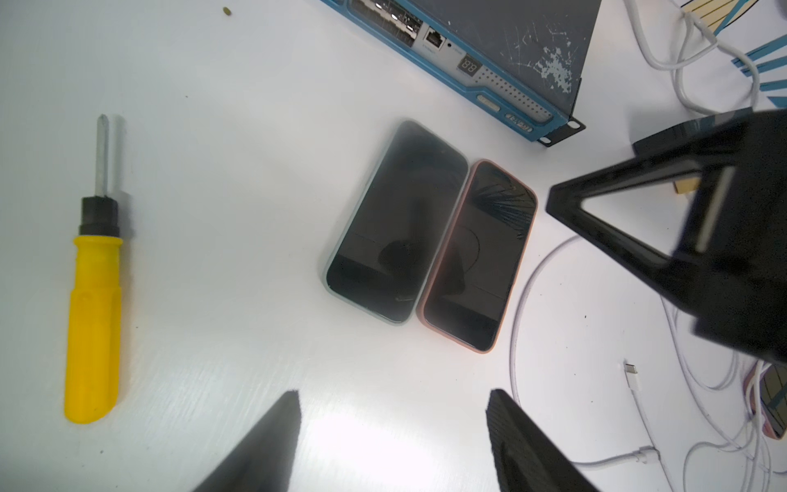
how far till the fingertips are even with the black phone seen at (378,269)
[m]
0.113 m
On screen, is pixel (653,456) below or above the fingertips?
below
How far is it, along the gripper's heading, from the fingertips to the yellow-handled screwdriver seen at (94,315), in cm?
5.4 cm
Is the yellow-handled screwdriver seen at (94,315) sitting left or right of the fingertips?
left
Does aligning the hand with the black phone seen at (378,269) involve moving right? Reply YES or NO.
NO
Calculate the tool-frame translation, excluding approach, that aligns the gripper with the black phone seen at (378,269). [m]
left: 0.010 m; down: 0.020 m
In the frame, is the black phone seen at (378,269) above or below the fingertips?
above
